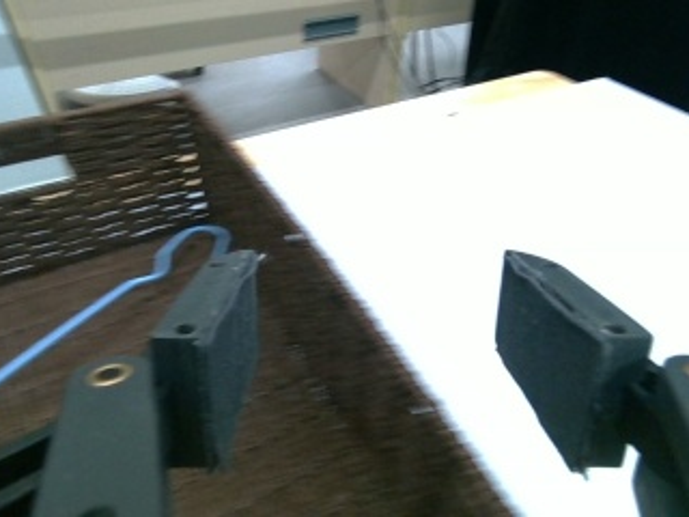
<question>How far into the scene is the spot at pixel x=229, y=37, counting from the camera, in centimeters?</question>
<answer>137.1 centimeters</answer>
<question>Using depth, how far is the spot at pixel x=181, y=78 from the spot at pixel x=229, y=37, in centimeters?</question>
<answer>69.4 centimeters</answer>
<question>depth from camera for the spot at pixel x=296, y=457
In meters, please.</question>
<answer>0.256 meters</answer>
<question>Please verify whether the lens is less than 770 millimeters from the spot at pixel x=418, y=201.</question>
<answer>Yes</answer>
